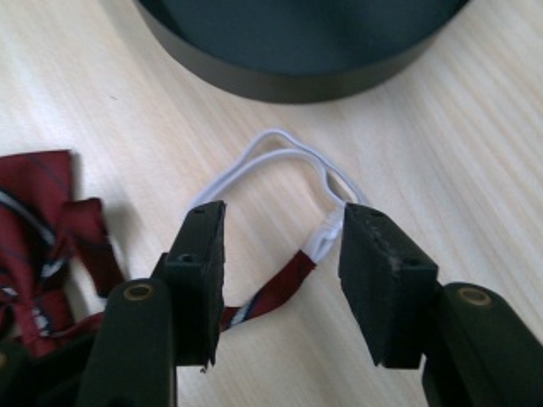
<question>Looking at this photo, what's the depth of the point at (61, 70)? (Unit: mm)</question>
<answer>About 154 millimetres.</answer>
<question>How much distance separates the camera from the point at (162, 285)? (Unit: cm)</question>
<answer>About 6.8 centimetres.</answer>
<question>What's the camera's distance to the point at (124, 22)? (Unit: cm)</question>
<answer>About 15.7 centimetres.</answer>
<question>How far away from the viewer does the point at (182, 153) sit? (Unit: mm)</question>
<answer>About 153 millimetres.</answer>
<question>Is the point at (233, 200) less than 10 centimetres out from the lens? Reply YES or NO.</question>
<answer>NO.</answer>
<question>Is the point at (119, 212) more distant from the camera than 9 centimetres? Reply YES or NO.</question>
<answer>YES.</answer>
